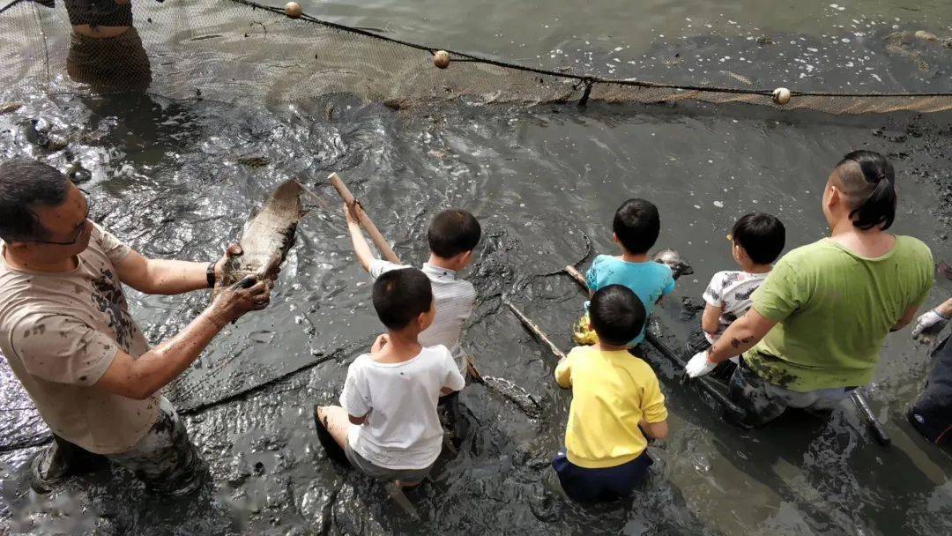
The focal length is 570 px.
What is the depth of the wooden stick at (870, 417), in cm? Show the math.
Edges: (854, 391), (885, 444)
True span ≈ 39.5 cm
Span in the image = √((885 - 854)² + (444 - 391)²) = 61 px
Depth = focal length · true span / span in the image = 570 · 39.5 / 61 = 369.1 cm
